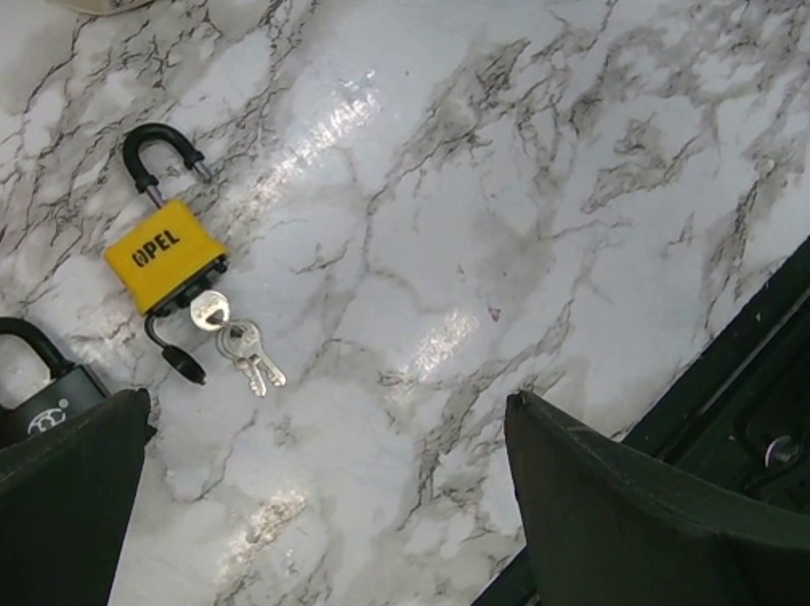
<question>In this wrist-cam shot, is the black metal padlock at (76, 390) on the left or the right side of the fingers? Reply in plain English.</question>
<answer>The black metal padlock at (76, 390)? left.</answer>
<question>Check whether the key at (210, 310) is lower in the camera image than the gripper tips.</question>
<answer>No.</answer>
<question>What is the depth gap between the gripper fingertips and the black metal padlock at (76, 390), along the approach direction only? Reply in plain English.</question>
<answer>About 7.5 centimeters.</answer>
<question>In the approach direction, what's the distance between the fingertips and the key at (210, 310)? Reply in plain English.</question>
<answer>Roughly 11.4 centimeters.</answer>
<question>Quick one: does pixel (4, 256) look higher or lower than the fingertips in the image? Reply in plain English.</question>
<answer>Pixel (4, 256) is higher in the image.</answer>
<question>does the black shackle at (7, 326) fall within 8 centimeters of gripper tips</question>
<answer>no</answer>
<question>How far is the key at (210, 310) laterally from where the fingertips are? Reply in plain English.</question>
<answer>Maybe 6.0 centimeters to the left.</answer>
